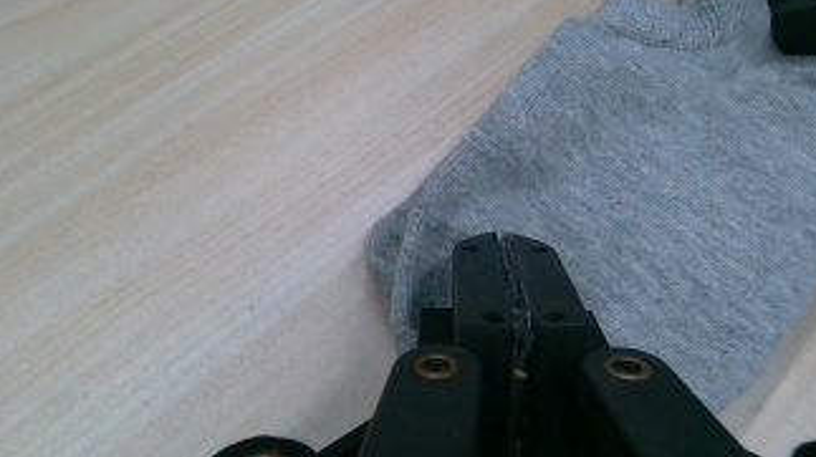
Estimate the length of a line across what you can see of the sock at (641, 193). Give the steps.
Actual size ≈ 8.1 cm
Opposite edges: (519, 79), (790, 332)
Apparent size = sqrt((790 - 519)^2 + (332 - 79)^2) = 371 px
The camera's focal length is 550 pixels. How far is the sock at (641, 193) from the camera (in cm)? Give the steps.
Depth = focal length * actual size / apparent size = 550 * 8.1 / 371 = 12.0 cm
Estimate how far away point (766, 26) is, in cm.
15.4
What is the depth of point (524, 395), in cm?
8.1
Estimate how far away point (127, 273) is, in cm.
11.6
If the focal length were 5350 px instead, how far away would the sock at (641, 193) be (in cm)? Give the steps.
Depth = focal length * actual size / apparent size = 5350 * 8.1 / 371 = 116.8 cm
